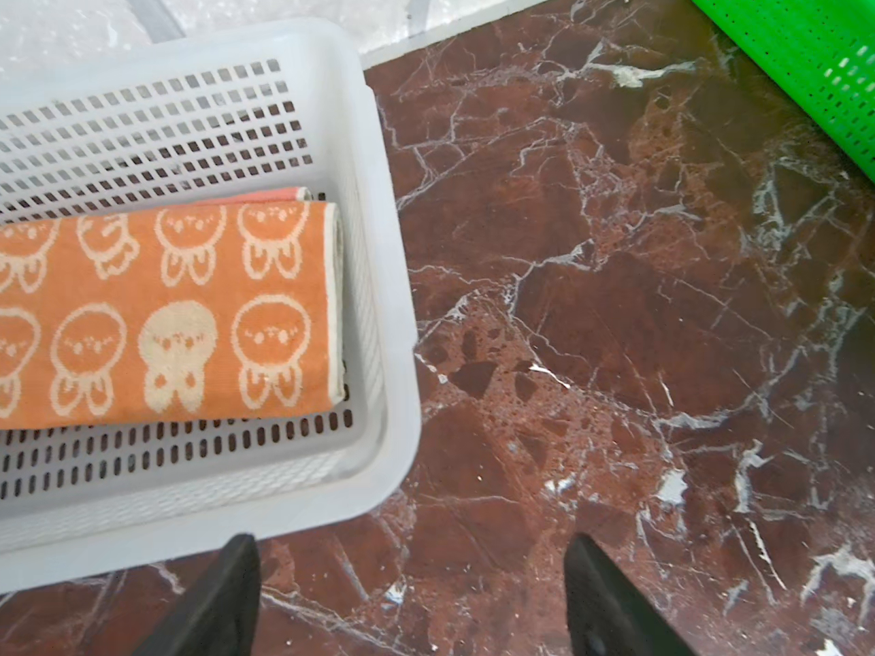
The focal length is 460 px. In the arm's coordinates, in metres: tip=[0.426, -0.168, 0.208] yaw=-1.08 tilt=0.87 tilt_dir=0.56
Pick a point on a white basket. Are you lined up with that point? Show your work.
White basket: pixel (388, 290)
Spot straight below the gripper: (434, 530)
Gap right in the image ≈ -0.015 m
Gap up in the image ≈ 0.099 m
Image right, in the arm's axes = (cos(yaw), sin(yaw)) = (cos(-1.08), sin(-1.08)) = (0.471, -0.882)
Image up, in the arm's axes = (-sin(yaw), cos(yaw)) = (0.882, 0.471)
Move = gap right × image right + gap up × image up = -0.015 × (0.471, -0.882) + 0.099 × (0.882, 0.471) = (0.080, 0.060) m
New position = tip + move = (0.426, -0.168) + (0.080, 0.060) = (0.506, -0.108) m
Distance to move = √(0.080² + 0.060²) = 0.100 m
Lined up (within 0.02 m)? 0.100 ≥ 0.02, so no
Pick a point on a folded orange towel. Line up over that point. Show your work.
Folded orange towel: pixel (129, 318)
Spot straight below the gripper: (434, 530)
Gap right in the image ≈ -0.192 m
Gap up in the image ≈ 0.118 m
Image right, in the arm's axes = (cos(yaw), sin(yaw)) = (cos(-1.08), sin(-1.08)) = (0.471, -0.882)
Image up, in the arm's axes = (-sin(yaw), cos(yaw)) = (0.882, 0.471)
Move = gap right × image right + gap up × image up = -0.192 × (0.471, -0.882) + 0.118 × (0.882, 0.471) = (0.014, 0.225) m
New position = tip + move = (0.426, -0.168) + (0.014, 0.225) = (0.440, 0.057) m
Distance to move = √(0.014² + 0.225²) = 0.225 m
Lined up before the move (within 0.02 m)? 0.225 ≥ 0.02, so no
